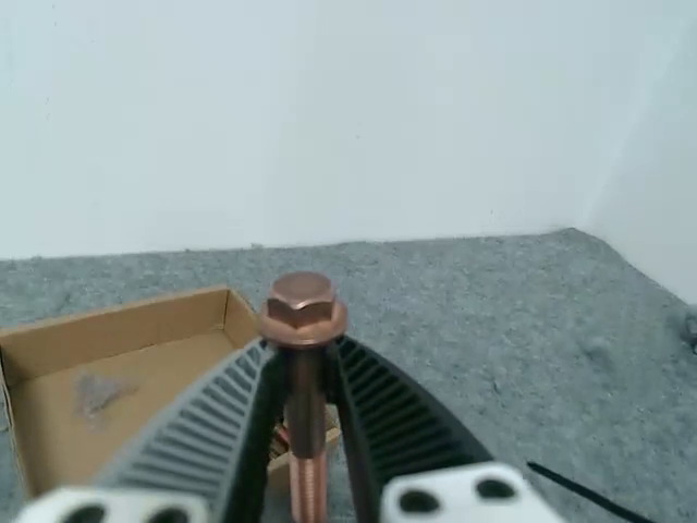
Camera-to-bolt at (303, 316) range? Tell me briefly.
Estimated at 10.7 cm.

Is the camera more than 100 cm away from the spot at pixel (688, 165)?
Nope

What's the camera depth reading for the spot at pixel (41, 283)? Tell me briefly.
The depth is 41.1 cm.

